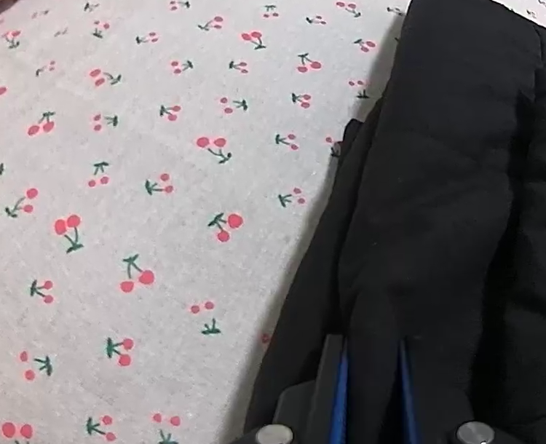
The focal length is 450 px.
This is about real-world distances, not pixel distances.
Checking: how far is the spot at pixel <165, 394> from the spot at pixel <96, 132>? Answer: Roughly 120 millimeters.
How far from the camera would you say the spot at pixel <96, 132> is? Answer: 197 millimeters from the camera.
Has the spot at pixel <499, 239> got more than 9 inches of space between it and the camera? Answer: Nope
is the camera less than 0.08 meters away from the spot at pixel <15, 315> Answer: Nope
